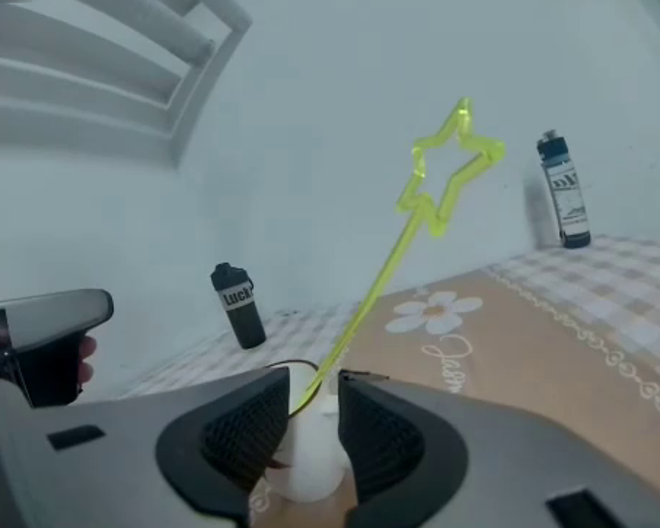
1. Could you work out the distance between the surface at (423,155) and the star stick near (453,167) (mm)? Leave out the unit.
84
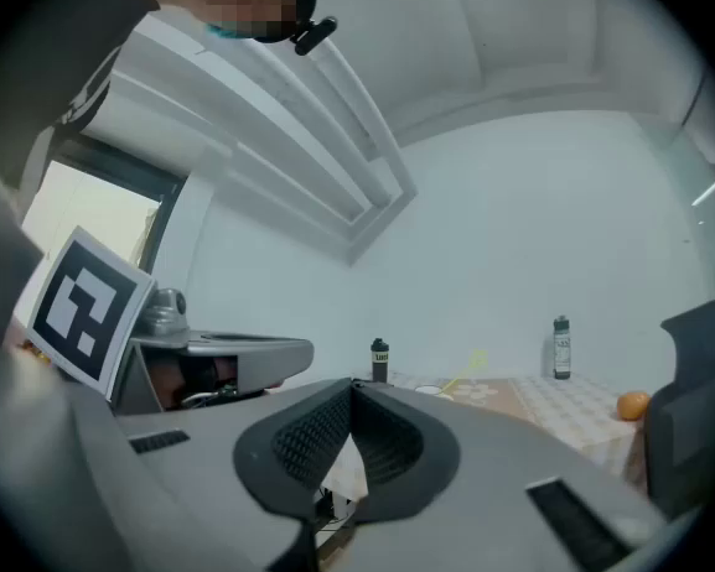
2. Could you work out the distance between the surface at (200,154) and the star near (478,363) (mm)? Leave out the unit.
1486
